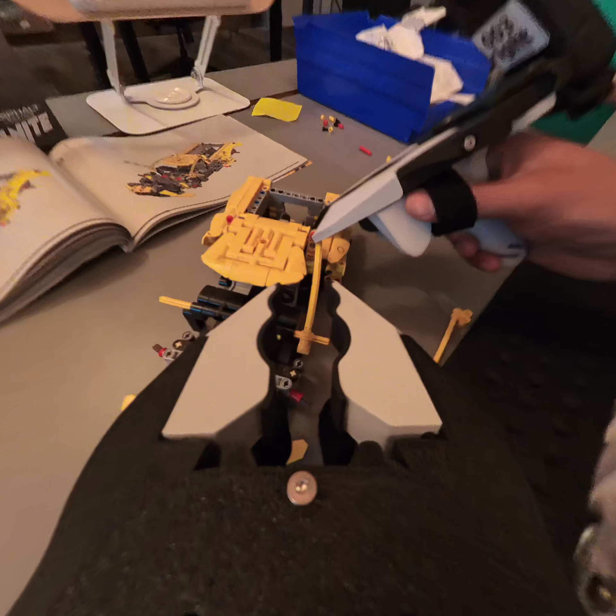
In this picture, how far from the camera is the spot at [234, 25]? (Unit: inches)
About 124.9 in from the camera.
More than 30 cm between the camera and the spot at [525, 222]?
No.
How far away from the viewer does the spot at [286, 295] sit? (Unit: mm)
Roughly 176 mm.
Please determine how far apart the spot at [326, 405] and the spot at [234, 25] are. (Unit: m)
~4.723 m
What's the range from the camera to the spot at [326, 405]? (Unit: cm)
Estimated at 18.4 cm.
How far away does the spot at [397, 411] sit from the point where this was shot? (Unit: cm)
About 6.8 cm from the camera.
